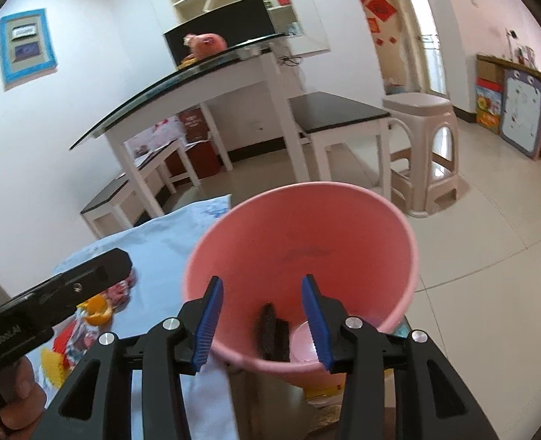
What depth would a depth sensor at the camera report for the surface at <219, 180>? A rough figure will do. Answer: About 173 centimetres.
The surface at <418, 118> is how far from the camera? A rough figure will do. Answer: About 63 centimetres.
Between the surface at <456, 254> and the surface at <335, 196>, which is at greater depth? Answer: The surface at <456, 254>.
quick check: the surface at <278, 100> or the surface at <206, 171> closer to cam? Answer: The surface at <278, 100>.
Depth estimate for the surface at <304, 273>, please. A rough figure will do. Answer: About 35 centimetres.
